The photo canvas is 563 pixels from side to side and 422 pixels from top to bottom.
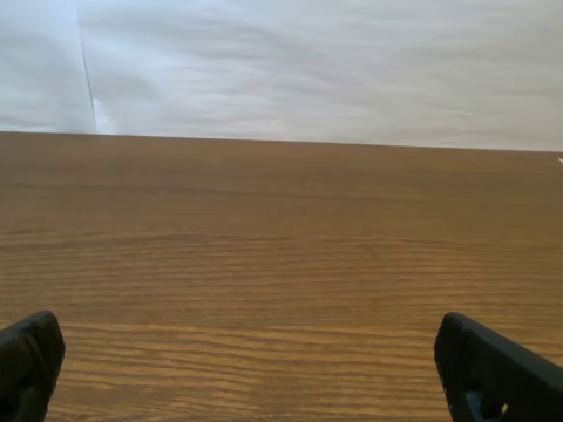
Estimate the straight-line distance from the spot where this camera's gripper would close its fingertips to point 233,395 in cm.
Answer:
18.7

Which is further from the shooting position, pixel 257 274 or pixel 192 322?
pixel 257 274

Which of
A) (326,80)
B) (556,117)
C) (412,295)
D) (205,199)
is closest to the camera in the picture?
(412,295)

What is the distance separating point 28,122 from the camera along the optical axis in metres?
0.576

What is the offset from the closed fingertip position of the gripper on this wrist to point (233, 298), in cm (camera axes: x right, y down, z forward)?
(-3.5, 4.6, 23.4)

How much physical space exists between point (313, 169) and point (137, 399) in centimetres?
38.6

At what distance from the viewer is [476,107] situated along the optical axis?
2.030 ft

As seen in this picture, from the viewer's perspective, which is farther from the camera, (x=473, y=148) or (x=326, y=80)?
(x=473, y=148)

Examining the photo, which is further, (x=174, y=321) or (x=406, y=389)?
(x=174, y=321)

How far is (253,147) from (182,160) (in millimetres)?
117

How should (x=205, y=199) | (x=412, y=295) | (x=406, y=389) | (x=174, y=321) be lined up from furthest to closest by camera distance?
(x=205, y=199) > (x=412, y=295) > (x=174, y=321) > (x=406, y=389)

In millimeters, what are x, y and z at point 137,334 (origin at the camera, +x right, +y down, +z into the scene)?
(-112, 96, 288)

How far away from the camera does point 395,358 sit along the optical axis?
29.7 centimetres

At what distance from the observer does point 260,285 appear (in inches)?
13.71

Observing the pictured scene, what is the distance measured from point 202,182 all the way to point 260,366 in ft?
0.915

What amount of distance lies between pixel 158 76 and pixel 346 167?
306 mm

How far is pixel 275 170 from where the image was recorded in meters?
0.541

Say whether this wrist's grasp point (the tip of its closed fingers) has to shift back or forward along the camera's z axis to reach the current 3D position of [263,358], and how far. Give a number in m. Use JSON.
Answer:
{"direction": "forward", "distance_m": 0.187}

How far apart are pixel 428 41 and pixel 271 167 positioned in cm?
28.3

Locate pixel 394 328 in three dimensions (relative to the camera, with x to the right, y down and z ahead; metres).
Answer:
(0.092, 0.097, 0.322)

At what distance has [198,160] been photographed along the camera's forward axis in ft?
1.801

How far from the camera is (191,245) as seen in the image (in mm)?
385

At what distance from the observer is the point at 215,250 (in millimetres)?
383

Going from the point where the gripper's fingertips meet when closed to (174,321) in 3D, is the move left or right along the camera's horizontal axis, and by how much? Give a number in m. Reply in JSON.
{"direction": "left", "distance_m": 0.080}

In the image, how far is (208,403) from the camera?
0.249 metres

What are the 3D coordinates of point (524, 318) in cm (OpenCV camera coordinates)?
(21.0, 9.3, 34.7)

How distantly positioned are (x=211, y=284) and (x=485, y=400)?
11.08 inches
